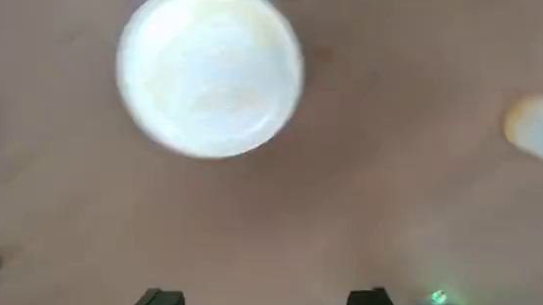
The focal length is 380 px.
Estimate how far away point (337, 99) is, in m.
0.452
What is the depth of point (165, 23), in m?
0.375
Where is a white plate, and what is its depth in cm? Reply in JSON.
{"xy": [209, 58], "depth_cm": 40.3}
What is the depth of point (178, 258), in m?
0.528
